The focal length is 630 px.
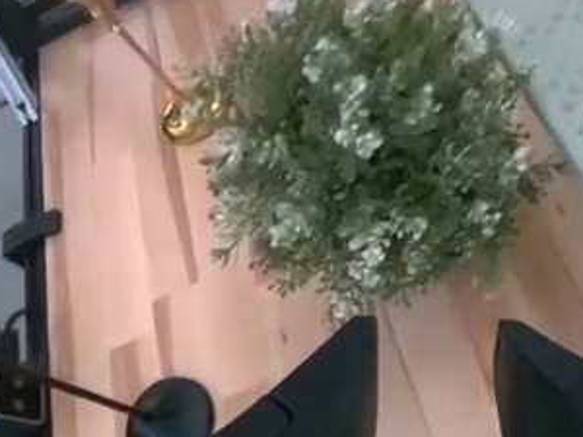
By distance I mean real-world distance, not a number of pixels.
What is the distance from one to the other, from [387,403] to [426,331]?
54 millimetres

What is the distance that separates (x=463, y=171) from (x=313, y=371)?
0.213 m

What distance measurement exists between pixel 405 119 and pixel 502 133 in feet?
0.157

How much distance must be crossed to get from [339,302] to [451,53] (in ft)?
0.426

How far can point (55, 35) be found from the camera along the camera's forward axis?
0.758 metres

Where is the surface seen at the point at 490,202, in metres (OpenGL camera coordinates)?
(0.097, 0.008, -0.296)

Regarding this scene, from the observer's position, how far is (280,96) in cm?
30.4

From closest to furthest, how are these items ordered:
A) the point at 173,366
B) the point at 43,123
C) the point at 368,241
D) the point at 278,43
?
the point at 368,241 < the point at 278,43 < the point at 173,366 < the point at 43,123

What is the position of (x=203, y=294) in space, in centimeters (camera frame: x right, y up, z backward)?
(-6.7, -6.0, -50.8)

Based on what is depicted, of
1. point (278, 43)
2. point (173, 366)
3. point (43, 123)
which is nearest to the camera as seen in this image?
point (278, 43)

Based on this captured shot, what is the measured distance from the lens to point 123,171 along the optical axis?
0.611m

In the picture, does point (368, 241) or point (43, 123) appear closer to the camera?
point (368, 241)

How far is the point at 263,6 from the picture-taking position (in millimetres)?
643

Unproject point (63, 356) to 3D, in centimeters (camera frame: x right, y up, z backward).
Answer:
(-18.2, -11.2, -53.6)

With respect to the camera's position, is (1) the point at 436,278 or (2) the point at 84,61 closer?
(1) the point at 436,278

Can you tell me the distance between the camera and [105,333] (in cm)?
52.9

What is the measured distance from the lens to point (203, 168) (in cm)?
57.3

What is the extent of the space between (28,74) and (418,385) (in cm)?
56.2

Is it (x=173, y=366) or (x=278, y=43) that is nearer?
(x=278, y=43)

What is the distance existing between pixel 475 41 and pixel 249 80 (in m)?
0.106

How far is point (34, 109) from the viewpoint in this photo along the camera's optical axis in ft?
2.308

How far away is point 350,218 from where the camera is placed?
0.929ft

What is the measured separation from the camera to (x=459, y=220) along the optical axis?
293 millimetres
